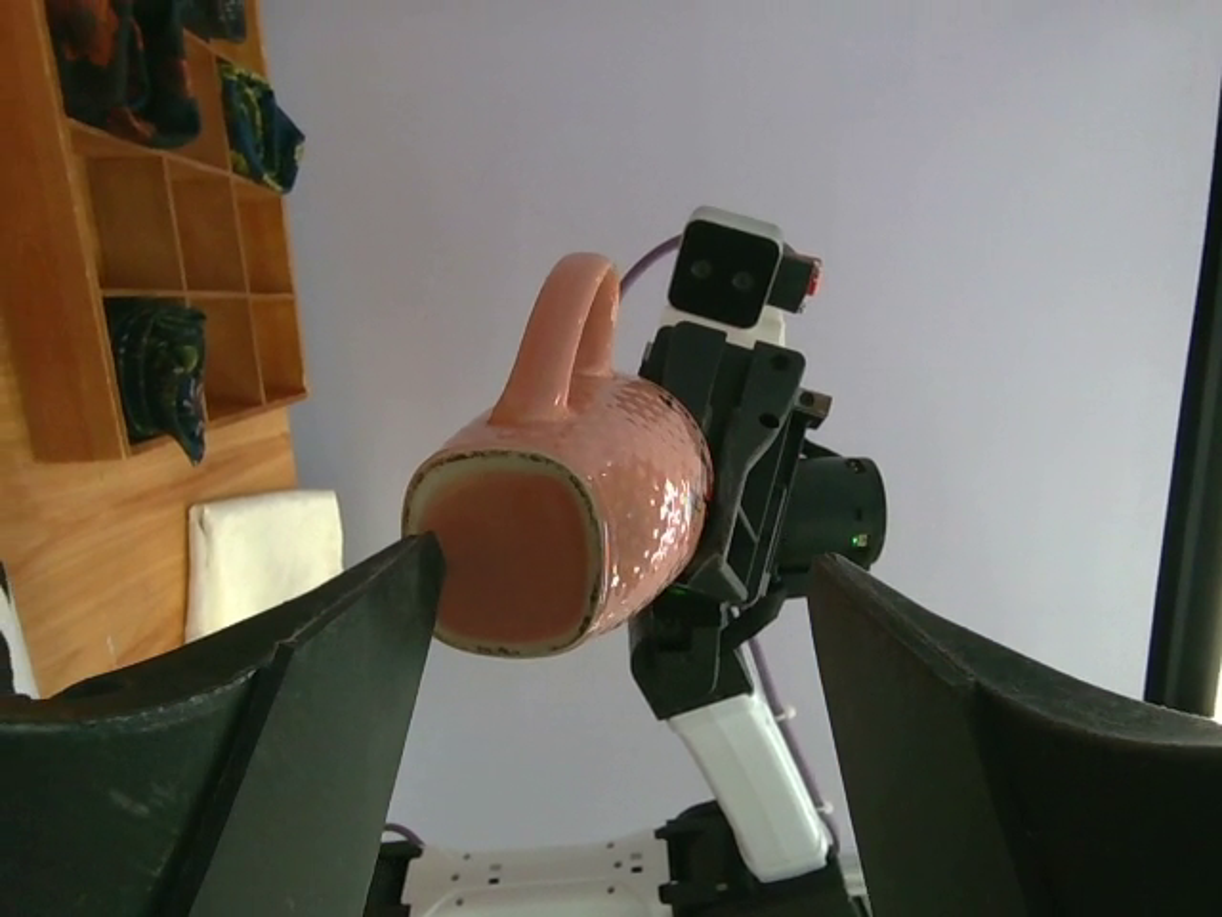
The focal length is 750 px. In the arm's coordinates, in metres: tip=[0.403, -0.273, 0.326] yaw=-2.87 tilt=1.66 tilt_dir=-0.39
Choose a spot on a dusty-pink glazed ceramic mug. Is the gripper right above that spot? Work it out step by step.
Dusty-pink glazed ceramic mug: at (640, 476)
Going straight down, the gripper lands at: (619, 557)
Offset right in the picture ≈ -0.016 m (as if seen from straight overhead; perspective puts the point's pixel right of the landing spot)
Offset up in the picture ≈ 0.006 m
Picture right, in the arm's axes = (cos(yaw), sin(yaw)) = (cos(-2.87), sin(-2.87)) = (-0.963, -0.268)
Picture up, in the arm's axes = (-sin(yaw), cos(yaw)) = (0.268, -0.963)
Move = offset right * picture right + offset up * picture up = -0.016 * (-0.963, -0.268) + 0.006 * (0.268, -0.963) = (0.017, -0.001) m
Target = tip + move = (0.403, -0.273) + (0.017, -0.001) = (0.420, -0.274) m
Length of the move = sqrt(0.017^2 + (-0.001)^2) = 0.017 m
Lined up (within 0.02 m)? 0.017 < 0.02, so yes
